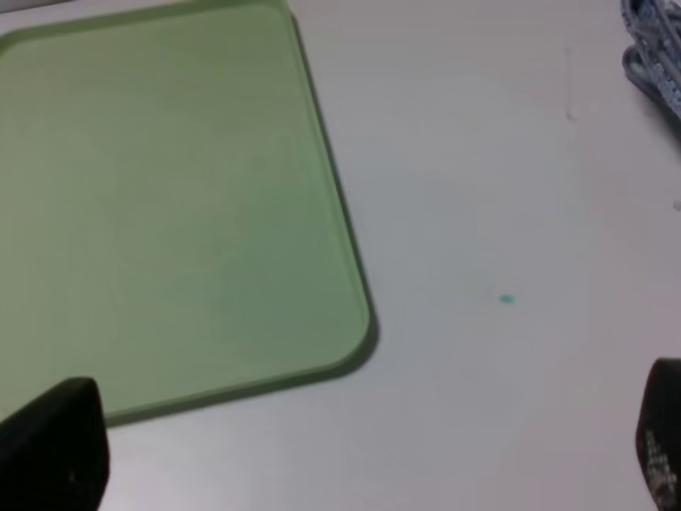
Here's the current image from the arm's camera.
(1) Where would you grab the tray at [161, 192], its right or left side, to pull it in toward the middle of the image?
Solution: right
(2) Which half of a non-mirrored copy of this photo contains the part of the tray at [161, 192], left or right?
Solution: left
